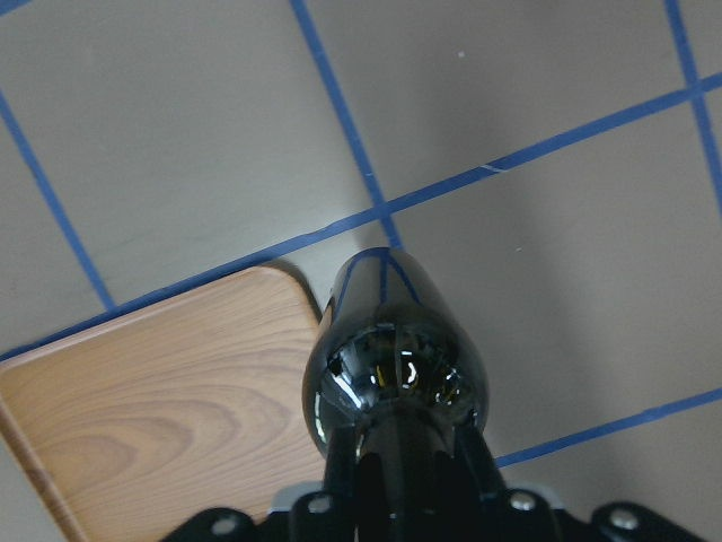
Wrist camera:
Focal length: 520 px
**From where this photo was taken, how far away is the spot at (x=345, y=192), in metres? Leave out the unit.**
0.408

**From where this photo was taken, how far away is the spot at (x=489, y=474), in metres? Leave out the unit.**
0.129

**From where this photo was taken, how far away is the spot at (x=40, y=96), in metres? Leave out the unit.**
0.402

